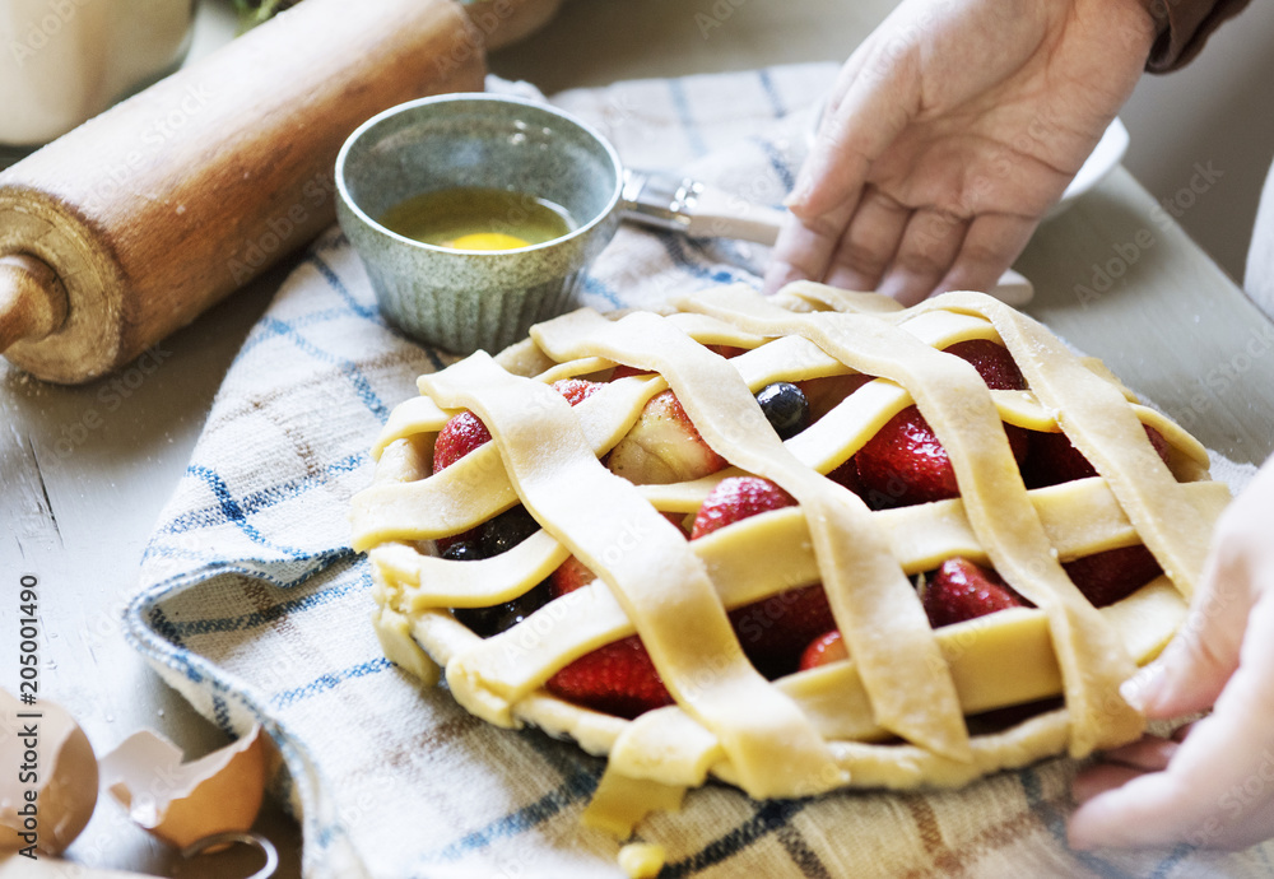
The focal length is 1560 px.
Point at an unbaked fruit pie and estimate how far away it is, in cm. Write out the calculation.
Location: (786, 544)
Edge pixels: (359, 538), (1200, 544)
Size in pixels = sqrt((1200 - 359)^2 + (544 - 538)^2) = 841 px
True size: about 22.5 cm
Depth = focal length * true size / size in pixels = 1560 * 22.5 / 841 = 41.7 cm
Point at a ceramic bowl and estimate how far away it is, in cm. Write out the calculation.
Location: (477, 159)
Edge pixels: (344, 231), (619, 190)
Size in pixels = sqrt((619 - 344)^2 + (231 - 190)^2) = 278 px
True size: about 10.2 cm
Depth = focal length * true size / size in pixels = 1560 * 10.2 / 278 = 57.2 cm
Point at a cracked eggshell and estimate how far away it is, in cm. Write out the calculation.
Location: (189, 785)
Edge pixels: (102, 782), (264, 786)
Size in pixels = sqrt((264 - 102)^2 + (786 - 782)^2) = 162 px
True size: about 4.2 cm
Depth = focal length * true size / size in pixels = 1560 * 4.2 / 162 = 40.4 cm
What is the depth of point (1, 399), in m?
0.535
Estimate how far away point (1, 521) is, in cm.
49.3
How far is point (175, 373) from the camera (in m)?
0.558
